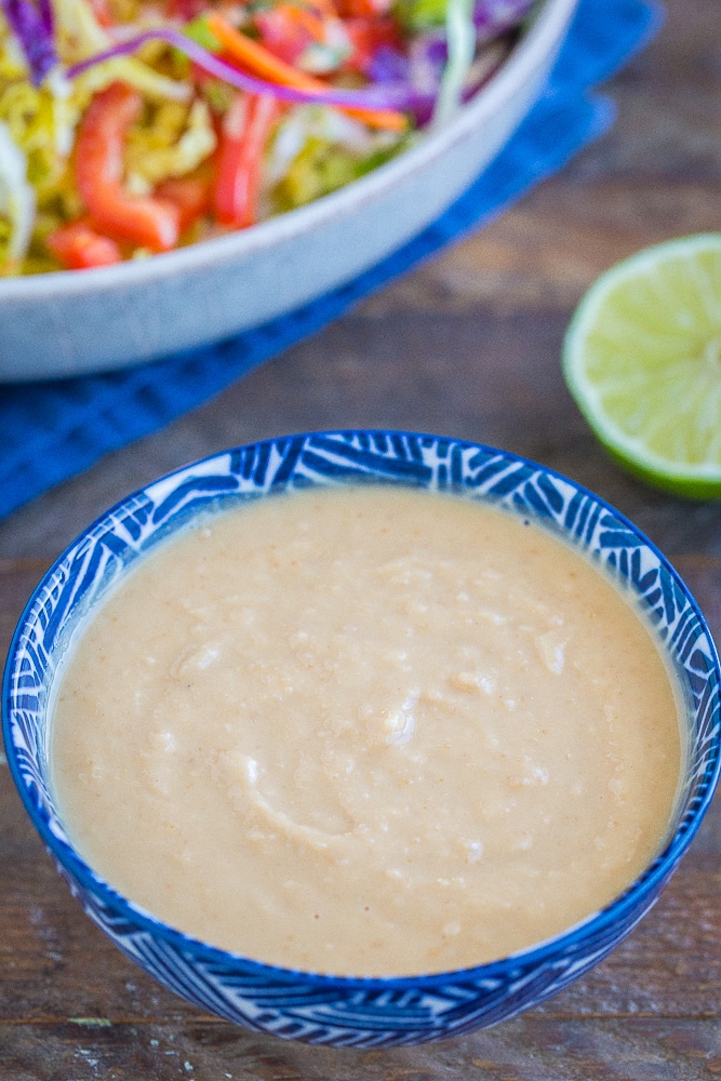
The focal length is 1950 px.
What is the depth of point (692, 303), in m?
0.40
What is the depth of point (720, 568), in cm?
37.2
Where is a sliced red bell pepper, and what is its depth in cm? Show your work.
Pixel: (109, 175)
Opposite edges: (94, 97), (142, 247)
Apparent size = sqrt((142 - 94)**2 + (247 - 97)**2) = 157 px
Physical size ~ 3.2 cm
Depth = focal length * physical size / apparent size = 1950 * 3.2 / 157 = 39.7 cm
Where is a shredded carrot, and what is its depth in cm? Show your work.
Pixel: (290, 75)
Opposite edges: (205, 23), (402, 129)
Apparent size = sqrt((402 - 205)**2 + (129 - 23)**2) = 224 px
Physical size ~ 4.7 cm
Depth = focal length * physical size / apparent size = 1950 * 4.7 / 224 = 40.9 cm
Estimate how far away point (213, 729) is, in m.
0.30
